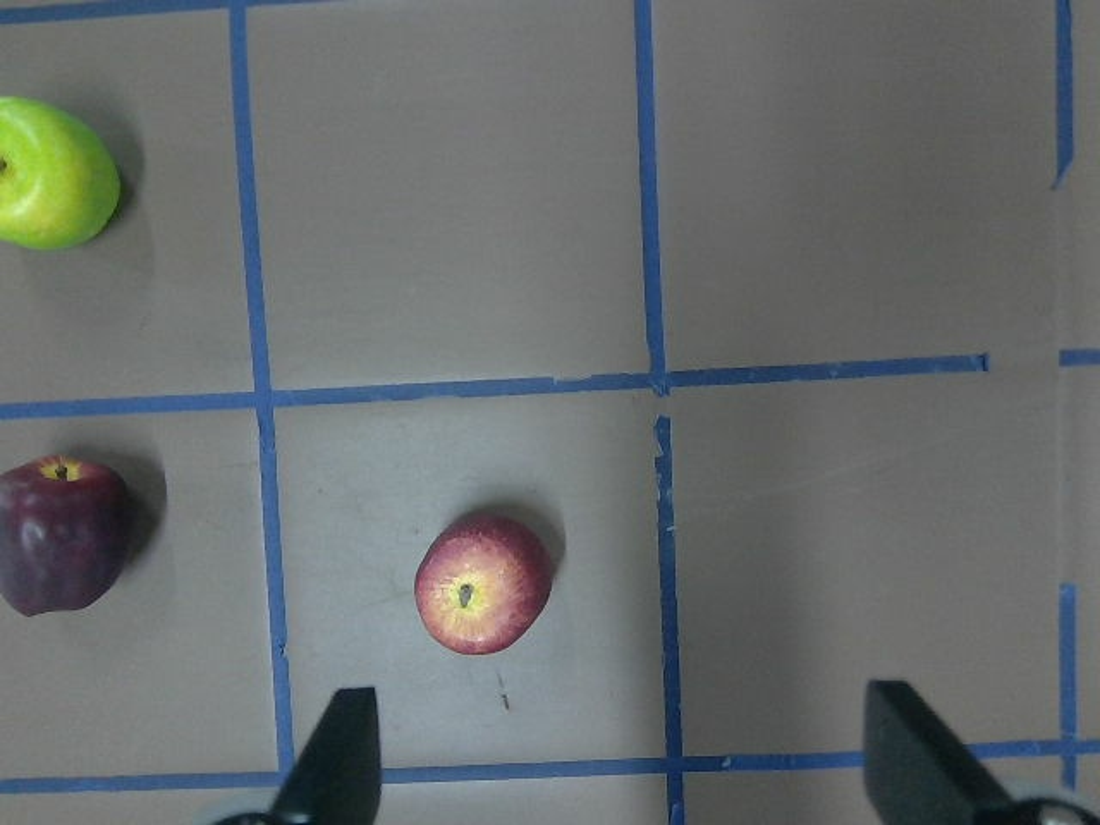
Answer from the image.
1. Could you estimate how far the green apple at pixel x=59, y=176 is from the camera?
Seen from the camera, the green apple at pixel x=59, y=176 lies at a depth of 43.2 cm.
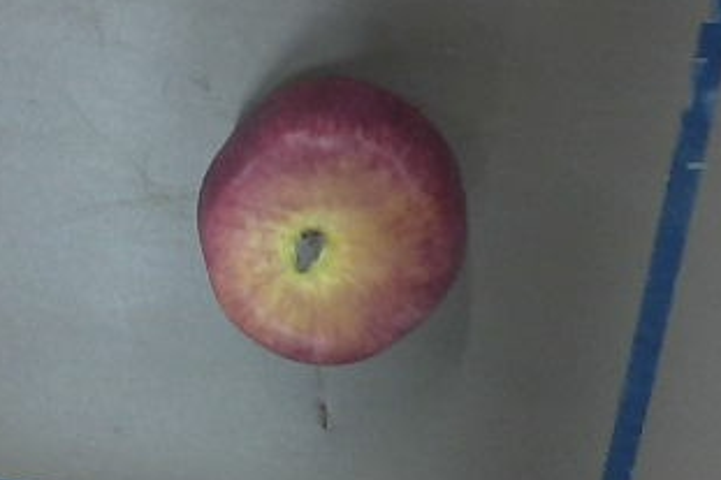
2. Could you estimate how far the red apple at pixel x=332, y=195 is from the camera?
Seen from the camera, the red apple at pixel x=332, y=195 lies at a depth of 27.5 cm.
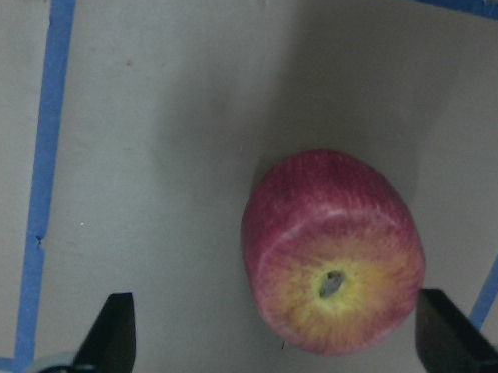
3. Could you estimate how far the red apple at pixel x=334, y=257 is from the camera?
Seen from the camera, the red apple at pixel x=334, y=257 lies at a depth of 16.7 cm.
